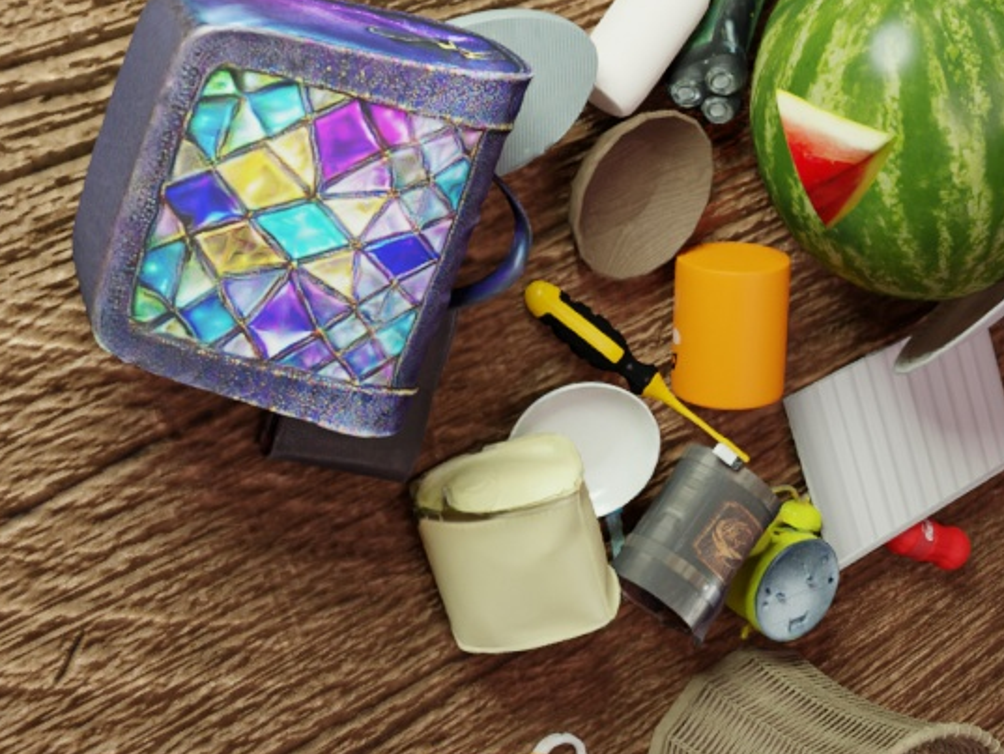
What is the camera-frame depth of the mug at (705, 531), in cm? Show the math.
Edges: (745, 464), (650, 608)
Physical size parallel to the image plane ≈ 12.1 cm
Apparent size = √((745 - 650)² + (608 - 464)²) = 173 px
Focal length ≈ 1720 px
Depth = focal length · physical size / apparent size = 1720 · 12.1 / 173 = 120.3 cm
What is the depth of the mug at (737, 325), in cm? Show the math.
Edges: (729, 241), (729, 410)
Physical size parallel to the image plane ≈ 11.7 cm
Apparent size = 410 - 241 = 169 px
Depth = focal length · physical size / apparent size = 1720 · 11.7 / 169 = 119.1 cm
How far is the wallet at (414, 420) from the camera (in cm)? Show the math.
Edges: (265, 452), (453, 339)
Physical size parallel to the image plane ≈ 13.0 cm
Apparent size = √((453 - 265)² + (452 - 339)²) = 219 px
Depth = focal length · physical size / apparent size = 1720 · 13.0 / 219 = 102.1 cm
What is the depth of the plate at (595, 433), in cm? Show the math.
Edges: (540, 396), (643, 490)
Physical size parallel to the image plane ≈ 9.2 cm
Apparent size = √((643 - 540)² + (490 - 396)²) = 139 px
Depth = focal length · physical size / apparent size = 1720 · 9.2 / 139 = 113.8 cm
